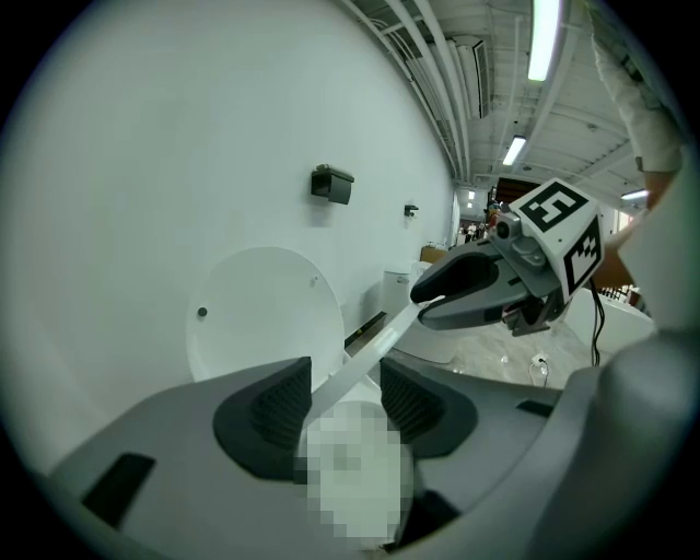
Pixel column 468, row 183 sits 3.479 meters from the camera.
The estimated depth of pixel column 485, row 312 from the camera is 0.113 meters.
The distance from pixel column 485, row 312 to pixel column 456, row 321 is 0.025 meters.
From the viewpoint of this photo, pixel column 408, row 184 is 1.388 meters away.
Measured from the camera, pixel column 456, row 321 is 0.127 meters away.
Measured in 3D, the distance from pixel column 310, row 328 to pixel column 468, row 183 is 5.264 meters.
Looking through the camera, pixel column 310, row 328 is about 0.397 meters away.
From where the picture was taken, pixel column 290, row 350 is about 0.356 meters away.
